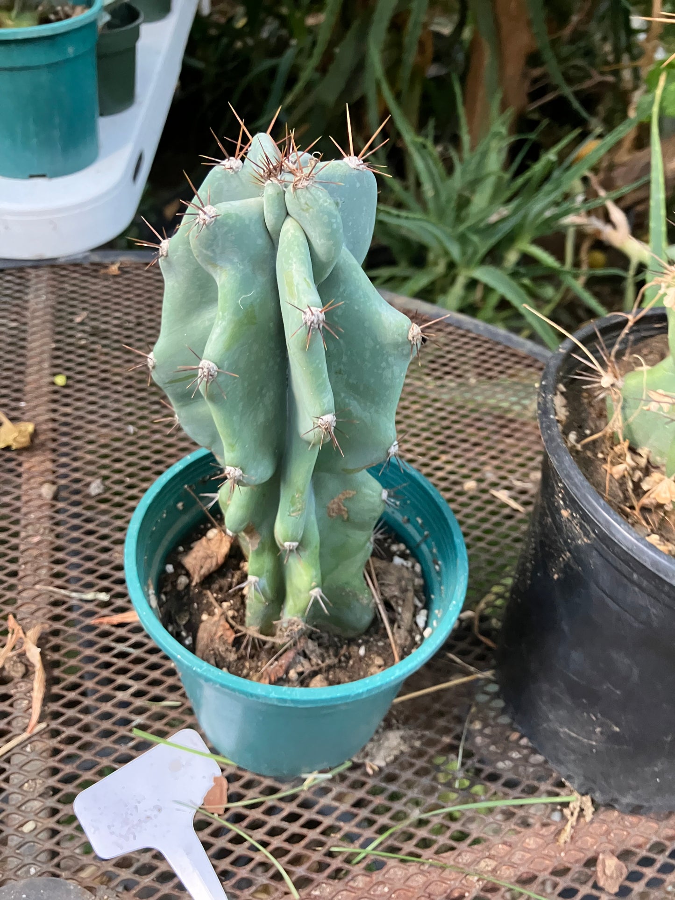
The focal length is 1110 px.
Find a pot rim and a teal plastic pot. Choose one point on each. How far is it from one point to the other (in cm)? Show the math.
Pot rim: pixel (286, 691), depth ≈ 43.2 cm
Teal plastic pot: pixel (283, 709), depth ≈ 44.9 cm
Offset across the image ≈ 1.1 cm
Depth offset = 44.9 - 43.2 = 1.7 cm
Straight-line distance = sqrt(offset across the image^2 + depth offset^2) = sqrt(1.1^2 + 1.7^2) = 2.0 cm
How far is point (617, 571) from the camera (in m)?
0.442
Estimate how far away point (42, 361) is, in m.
0.648
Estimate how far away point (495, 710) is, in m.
0.536
